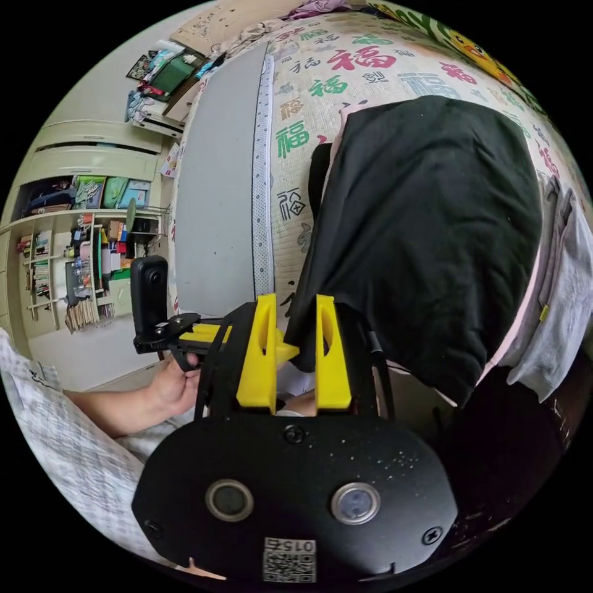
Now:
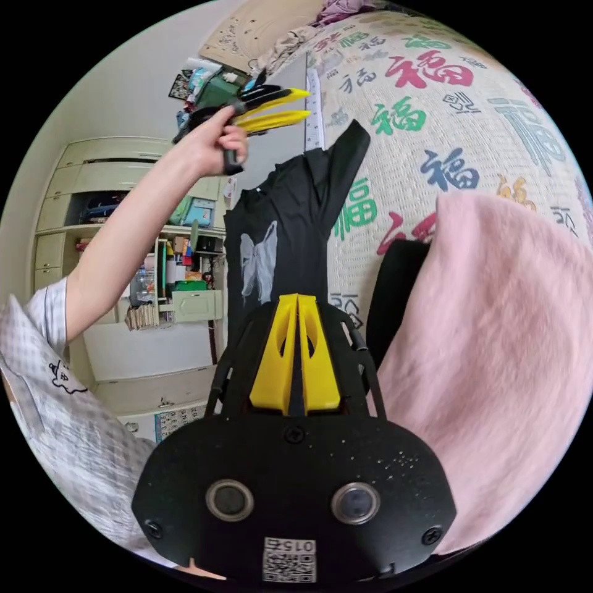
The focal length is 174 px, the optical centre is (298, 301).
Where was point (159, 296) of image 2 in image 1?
[96, 288]
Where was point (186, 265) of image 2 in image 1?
[120, 253]
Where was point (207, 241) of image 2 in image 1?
[143, 223]
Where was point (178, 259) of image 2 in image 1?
[113, 246]
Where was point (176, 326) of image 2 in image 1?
[116, 322]
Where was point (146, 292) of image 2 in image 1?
[82, 286]
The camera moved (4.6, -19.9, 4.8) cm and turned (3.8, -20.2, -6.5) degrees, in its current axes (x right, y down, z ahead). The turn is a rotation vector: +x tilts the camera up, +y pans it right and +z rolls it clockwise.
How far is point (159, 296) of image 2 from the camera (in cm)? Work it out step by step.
Match in image 1: (96, 288)
Lens distortion: too large to triangulate
Estimated depth: about 168.5 cm
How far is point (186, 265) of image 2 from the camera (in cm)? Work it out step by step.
Match in image 1: (120, 253)
Lens distortion: too large to triangulate
Estimated depth: about 204.7 cm
